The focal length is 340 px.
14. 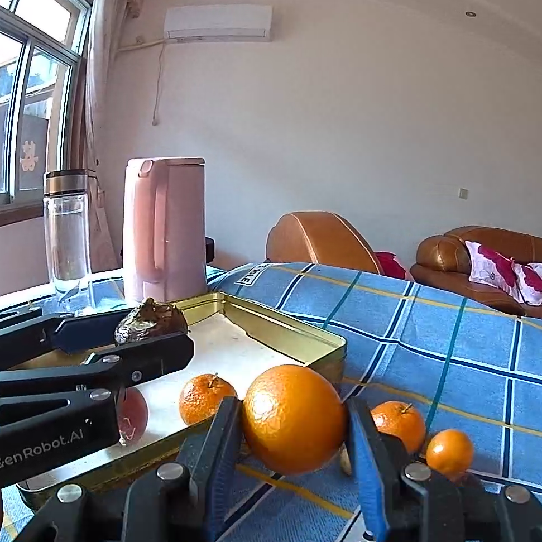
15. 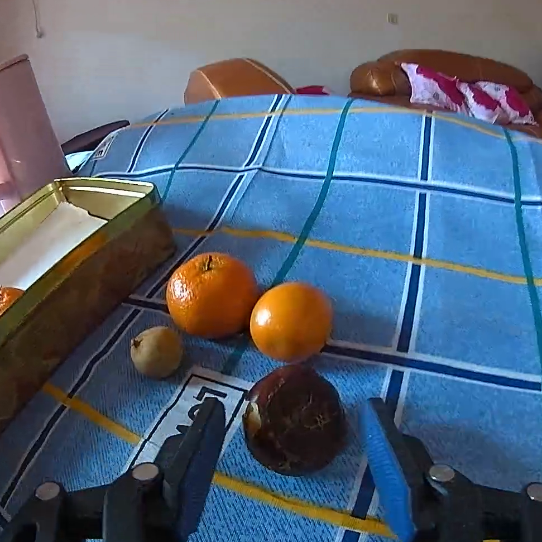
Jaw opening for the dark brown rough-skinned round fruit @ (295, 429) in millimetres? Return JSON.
{"result_mm": 36}
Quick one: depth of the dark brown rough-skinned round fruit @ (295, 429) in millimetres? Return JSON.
{"result_mm": 109}
